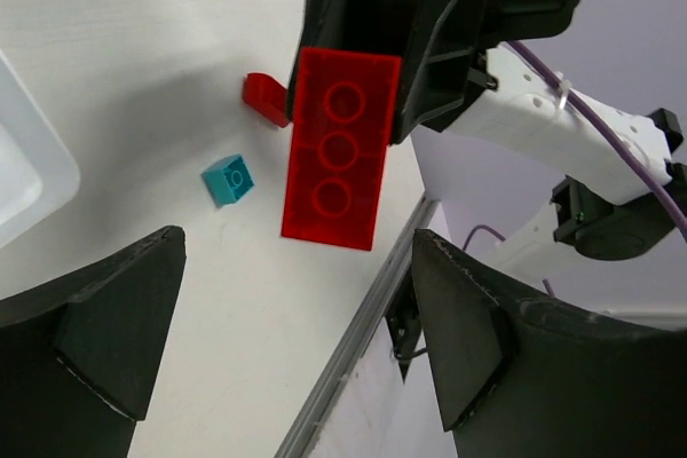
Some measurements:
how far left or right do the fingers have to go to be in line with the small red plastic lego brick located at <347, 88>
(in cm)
1.7 cm right
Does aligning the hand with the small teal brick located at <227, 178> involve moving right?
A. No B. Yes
A.
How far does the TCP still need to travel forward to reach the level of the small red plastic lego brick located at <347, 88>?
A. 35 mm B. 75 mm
A.
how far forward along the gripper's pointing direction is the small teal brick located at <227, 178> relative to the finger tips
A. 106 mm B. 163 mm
B.
